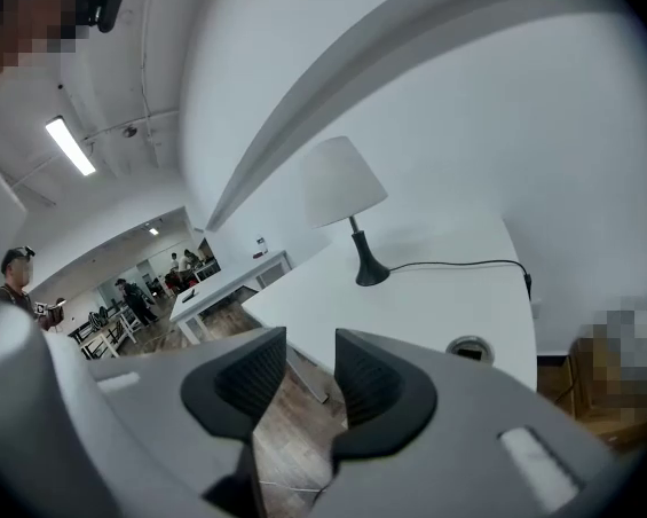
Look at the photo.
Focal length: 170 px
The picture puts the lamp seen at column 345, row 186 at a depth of 33 centimeters.
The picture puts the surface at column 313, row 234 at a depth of 107 centimeters.
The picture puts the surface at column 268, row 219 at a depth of 134 centimeters.
